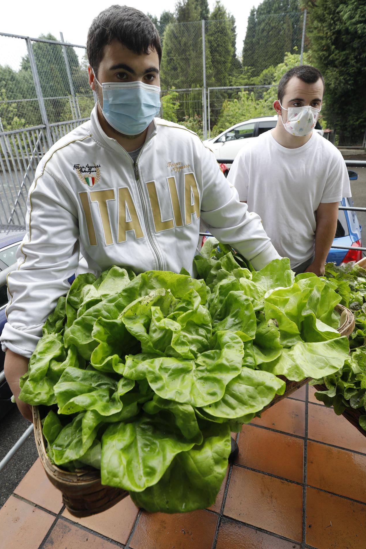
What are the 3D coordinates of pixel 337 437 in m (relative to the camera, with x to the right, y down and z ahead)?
(0.91, 0.96, 2.01)

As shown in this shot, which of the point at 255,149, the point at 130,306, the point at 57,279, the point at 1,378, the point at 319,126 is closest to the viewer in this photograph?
the point at 130,306

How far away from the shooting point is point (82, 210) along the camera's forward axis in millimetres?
1256

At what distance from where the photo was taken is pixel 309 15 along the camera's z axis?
13.1 meters

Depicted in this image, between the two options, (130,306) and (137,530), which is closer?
(130,306)

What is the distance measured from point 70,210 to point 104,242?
0.17 metres

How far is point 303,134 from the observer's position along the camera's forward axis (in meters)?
2.08

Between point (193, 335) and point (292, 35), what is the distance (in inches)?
827

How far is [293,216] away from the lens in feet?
7.06

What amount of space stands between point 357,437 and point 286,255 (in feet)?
3.82

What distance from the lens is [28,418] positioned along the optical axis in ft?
3.67

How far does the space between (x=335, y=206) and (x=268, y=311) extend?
1.38 meters

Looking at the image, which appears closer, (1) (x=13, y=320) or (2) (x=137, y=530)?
(1) (x=13, y=320)

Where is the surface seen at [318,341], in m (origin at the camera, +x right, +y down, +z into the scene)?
(0.43, 0.21, 1.08)

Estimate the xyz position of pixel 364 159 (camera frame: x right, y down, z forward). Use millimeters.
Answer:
(7309, -4643, 13466)

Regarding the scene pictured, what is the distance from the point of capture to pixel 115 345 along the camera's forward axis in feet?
3.39

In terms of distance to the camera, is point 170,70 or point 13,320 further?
point 170,70

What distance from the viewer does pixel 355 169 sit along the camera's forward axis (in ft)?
37.9

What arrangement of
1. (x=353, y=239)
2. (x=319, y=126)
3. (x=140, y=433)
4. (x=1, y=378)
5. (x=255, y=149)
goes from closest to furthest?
(x=140, y=433) < (x=1, y=378) < (x=255, y=149) < (x=353, y=239) < (x=319, y=126)

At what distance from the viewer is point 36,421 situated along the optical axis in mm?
972

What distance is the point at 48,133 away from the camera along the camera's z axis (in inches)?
271

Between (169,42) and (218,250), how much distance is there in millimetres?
17455

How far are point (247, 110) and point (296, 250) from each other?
1386 centimetres
